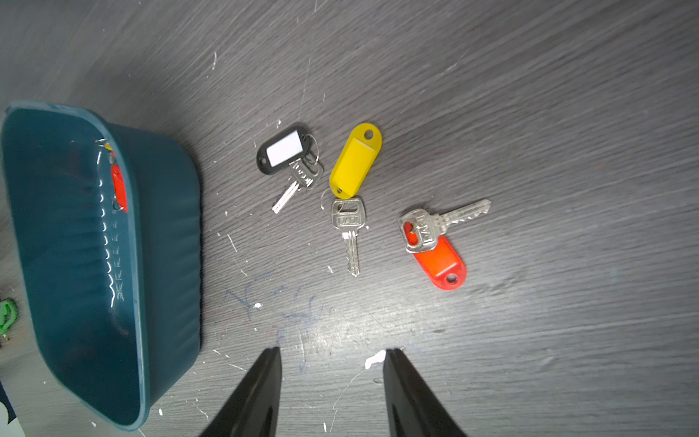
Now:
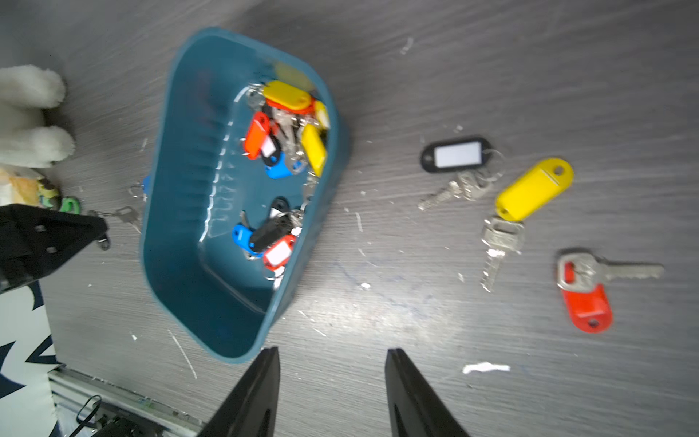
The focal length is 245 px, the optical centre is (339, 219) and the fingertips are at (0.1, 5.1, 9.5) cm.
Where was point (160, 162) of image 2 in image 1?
[20, 249]
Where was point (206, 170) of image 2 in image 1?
[92, 236]
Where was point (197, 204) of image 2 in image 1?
[94, 271]
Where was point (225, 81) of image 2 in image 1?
[73, 146]
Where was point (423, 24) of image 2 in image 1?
[220, 36]
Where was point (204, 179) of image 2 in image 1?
[92, 245]
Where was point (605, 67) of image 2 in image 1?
[370, 24]
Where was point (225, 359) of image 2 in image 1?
[125, 428]
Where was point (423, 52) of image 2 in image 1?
[228, 62]
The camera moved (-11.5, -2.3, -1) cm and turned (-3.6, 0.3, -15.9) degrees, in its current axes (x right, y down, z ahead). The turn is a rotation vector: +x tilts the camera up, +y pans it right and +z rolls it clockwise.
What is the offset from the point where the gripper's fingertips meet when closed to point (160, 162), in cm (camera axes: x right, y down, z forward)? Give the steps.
Match in image 1: (20, 249)
Lens distortion: small
Without the rotation = (20, 249) rotated by (3.6, -0.3, 15.9) degrees = (21, 144)
Disparity in x = 21 - 160 = -139 px
Pixels from centre = 21 - 339 = -318 px
Depth = (focal length * move right - pixels from centre * move ahead) / disparity = (245 * (-11.5) - (-318) * (-1)) / (-139) = (-2817.5 - 318) / (-139) = -3135.5 / (-139) = 22.6 cm
Right of the camera: about -16.6 cm
Down from the camera: about -4.9 cm
Offset = (right, down, depth) - fingertips = (-16.6, -4.9, 22.6) - (0.1, 5.1, 9.5) = (-16.7, -10.0, 13.1) cm
Between the fingers? no
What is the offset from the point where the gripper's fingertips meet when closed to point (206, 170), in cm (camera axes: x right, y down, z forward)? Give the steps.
Match in image 1: (92, 236)
Lens distortion: small
Without the rotation = (92, 236) rotated by (3.6, -0.3, 15.9) degrees = (95, 152)
Disparity in x = 95 - 206 = -111 px
Pixels from centre = 95 - 339 = -244 px
Depth = (focal length * move right - pixels from centre * move ahead) / disparity = (245 * (-11.5) - (-244) * (-1)) / (-111) = (-2817.5 - 244) / (-111) = -3061.5 / (-111) = 27.6 cm
Right of the camera: about -15.0 cm
Down from the camera: about -5.1 cm
Offset = (right, down, depth) - fingertips = (-15.0, -5.1, 27.6) - (0.1, 5.1, 9.5) = (-15.1, -10.2, 18.1) cm
Between the fingers? no
